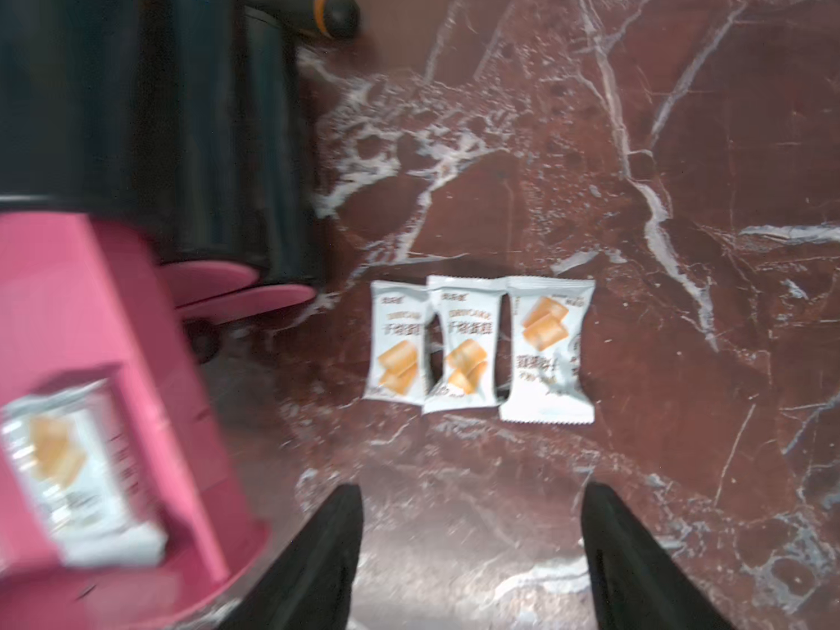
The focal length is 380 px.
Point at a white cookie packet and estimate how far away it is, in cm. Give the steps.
Position in the image: (398, 375)
Edge pixels: (371, 341), (425, 344)
Size in the image = sqrt((425 - 371)**2 + (344 - 341)**2) = 54 px
Actual size ~ 3.7 cm
Depth = focal length * actual size / size in the image = 380 * 3.7 / 54 = 26.0 cm
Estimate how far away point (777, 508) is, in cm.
21.8
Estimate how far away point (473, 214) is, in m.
0.281
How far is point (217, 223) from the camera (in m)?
0.184
